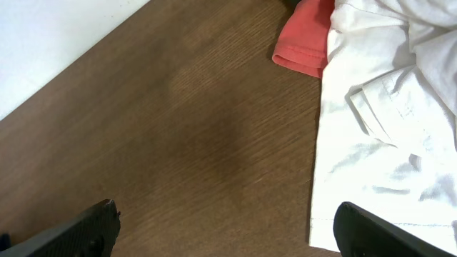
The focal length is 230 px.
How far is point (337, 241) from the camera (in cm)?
9.3
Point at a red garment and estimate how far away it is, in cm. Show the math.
Pixel: (300, 49)
Opposite edges: (284, 27), (326, 39)
Size in the image = sqrt((326 - 284)**2 + (39 - 27)**2) = 44 px
True size ~ 3.8 cm
Depth = focal length * true size / size in the image = 230 * 3.8 / 44 = 19.9 cm
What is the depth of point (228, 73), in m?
0.23
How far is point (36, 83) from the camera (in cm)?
32.8
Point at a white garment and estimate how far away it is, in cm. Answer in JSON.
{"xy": [386, 170], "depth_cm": 17.0}
